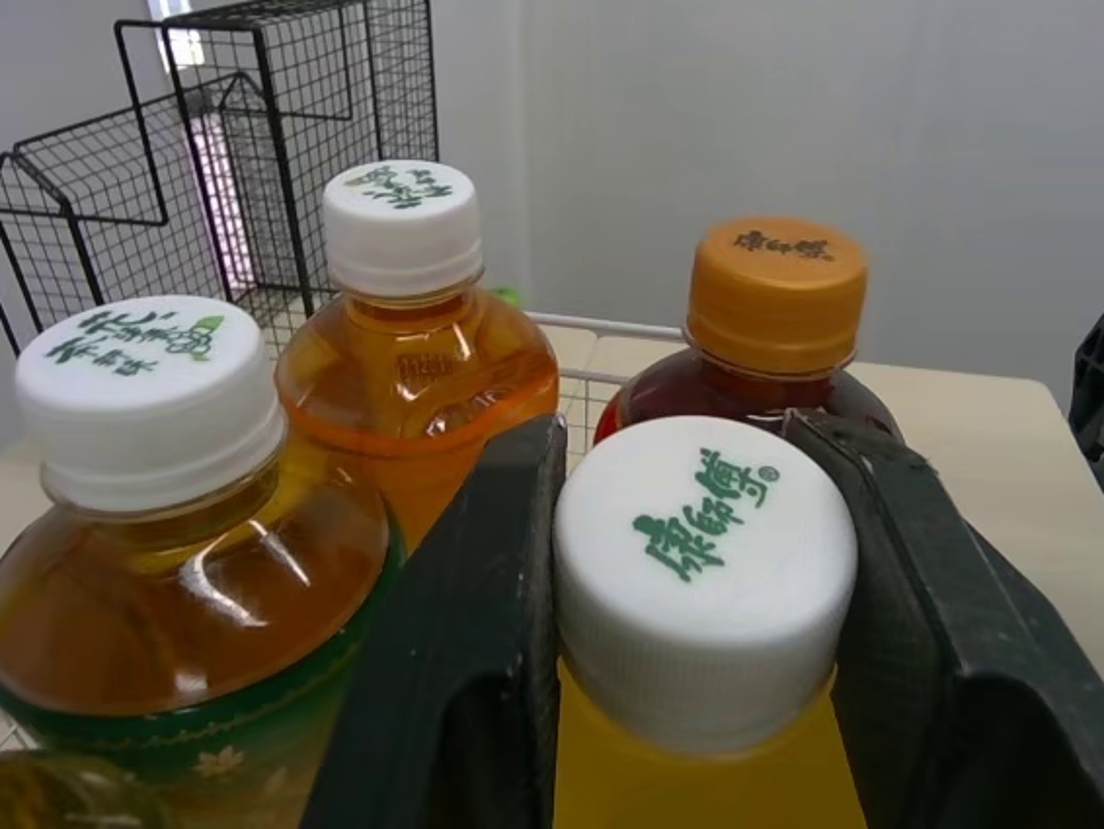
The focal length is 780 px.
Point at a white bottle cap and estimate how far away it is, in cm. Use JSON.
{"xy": [707, 541], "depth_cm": 7.5}
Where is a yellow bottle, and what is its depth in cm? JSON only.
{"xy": [420, 365], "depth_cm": 15.7}
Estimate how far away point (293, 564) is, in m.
0.121
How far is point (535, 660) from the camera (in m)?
0.062
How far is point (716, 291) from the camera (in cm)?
12.3
